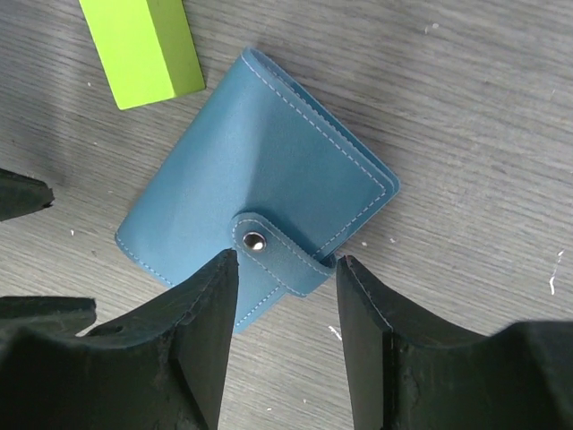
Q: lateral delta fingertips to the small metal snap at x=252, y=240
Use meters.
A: left by 0.013 m
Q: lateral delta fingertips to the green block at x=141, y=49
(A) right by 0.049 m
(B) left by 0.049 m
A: (B)
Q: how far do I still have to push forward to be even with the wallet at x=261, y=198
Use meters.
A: 0.019 m
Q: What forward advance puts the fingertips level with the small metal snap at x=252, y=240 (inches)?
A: 0.3 in
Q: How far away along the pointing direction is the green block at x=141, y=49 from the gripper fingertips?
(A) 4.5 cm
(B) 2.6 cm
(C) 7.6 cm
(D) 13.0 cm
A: (A)
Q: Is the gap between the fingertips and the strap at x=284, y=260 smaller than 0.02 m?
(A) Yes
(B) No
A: (A)
